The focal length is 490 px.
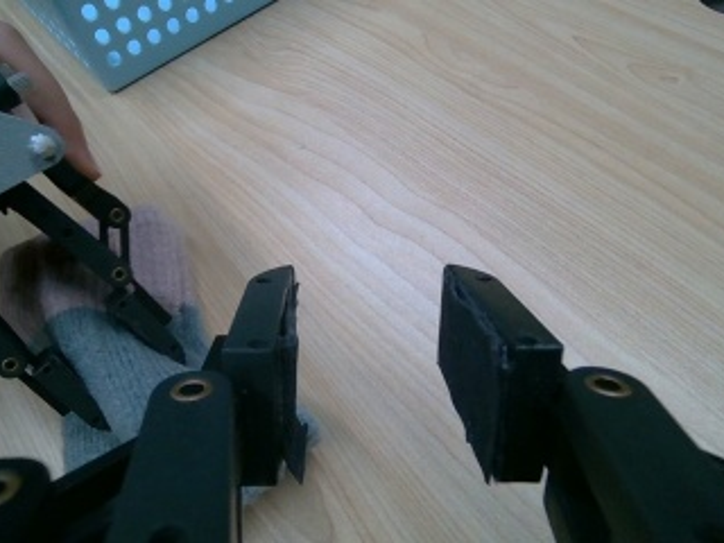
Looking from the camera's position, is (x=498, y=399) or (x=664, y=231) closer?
(x=498, y=399)

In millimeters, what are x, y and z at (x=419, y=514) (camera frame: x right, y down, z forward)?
(21, 89, 182)

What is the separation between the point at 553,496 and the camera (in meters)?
0.074

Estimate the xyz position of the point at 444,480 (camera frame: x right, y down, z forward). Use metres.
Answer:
(0.031, 0.079, 0.188)

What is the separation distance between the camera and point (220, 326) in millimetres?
224

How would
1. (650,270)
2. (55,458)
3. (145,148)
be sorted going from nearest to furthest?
(55,458) → (650,270) → (145,148)

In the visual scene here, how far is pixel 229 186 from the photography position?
0.885 feet

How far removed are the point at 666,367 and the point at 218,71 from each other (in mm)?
303

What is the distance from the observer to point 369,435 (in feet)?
0.648

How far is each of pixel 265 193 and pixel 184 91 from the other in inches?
4.34

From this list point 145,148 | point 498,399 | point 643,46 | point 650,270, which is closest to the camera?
point 498,399

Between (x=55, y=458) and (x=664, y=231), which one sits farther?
(x=664, y=231)

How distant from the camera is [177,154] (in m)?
0.284

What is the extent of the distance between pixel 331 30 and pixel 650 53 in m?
0.200

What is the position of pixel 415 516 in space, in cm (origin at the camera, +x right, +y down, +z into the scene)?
(1.9, 9.0, 18.2)

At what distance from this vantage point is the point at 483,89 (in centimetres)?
29.8

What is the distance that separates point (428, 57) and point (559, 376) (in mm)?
287

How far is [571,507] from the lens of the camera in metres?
0.069

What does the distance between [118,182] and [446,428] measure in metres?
0.222

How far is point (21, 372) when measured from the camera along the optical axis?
166 mm

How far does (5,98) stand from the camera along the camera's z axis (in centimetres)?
14.5

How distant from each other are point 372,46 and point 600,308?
21.8cm

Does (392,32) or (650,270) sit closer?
(650,270)
